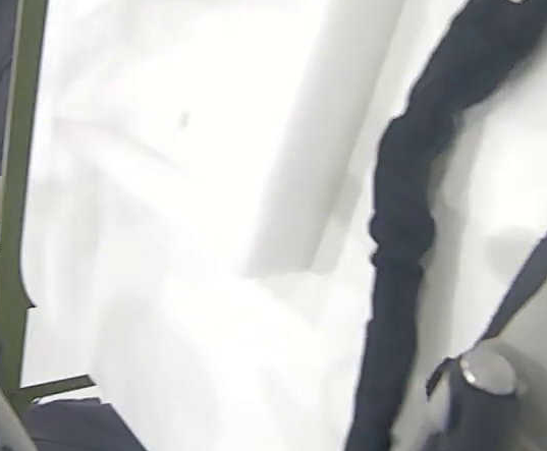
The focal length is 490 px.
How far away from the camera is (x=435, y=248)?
0.727 feet

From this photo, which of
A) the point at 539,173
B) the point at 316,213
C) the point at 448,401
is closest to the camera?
the point at 448,401

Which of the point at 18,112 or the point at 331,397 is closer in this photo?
the point at 331,397

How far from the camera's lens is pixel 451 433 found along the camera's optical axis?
0.254 ft

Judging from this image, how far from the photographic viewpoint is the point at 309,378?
0.270 meters

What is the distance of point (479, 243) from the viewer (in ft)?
0.684

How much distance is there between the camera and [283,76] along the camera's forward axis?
216 millimetres

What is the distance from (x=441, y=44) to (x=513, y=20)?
0.086 feet

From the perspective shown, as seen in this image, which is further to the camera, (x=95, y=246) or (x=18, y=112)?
(x=18, y=112)

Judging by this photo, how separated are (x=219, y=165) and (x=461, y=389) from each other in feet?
0.746

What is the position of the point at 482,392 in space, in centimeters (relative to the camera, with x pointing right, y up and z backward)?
(3.4, -2.7, -8.1)

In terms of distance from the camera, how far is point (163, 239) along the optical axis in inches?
14.24

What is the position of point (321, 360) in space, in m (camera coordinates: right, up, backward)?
(0.026, -0.073, -0.264)

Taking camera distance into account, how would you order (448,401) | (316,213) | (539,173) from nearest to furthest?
(448,401)
(539,173)
(316,213)

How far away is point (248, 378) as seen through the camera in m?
0.302

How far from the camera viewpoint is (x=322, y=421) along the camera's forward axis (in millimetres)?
264

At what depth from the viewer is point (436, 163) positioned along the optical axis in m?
0.220

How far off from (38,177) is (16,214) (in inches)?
5.35

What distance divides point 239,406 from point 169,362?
0.253 ft

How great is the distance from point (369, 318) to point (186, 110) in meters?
0.176

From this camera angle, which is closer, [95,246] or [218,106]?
[218,106]

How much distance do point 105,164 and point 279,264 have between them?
5.82 inches

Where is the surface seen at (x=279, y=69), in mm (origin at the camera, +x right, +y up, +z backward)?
(3, 83, -262)
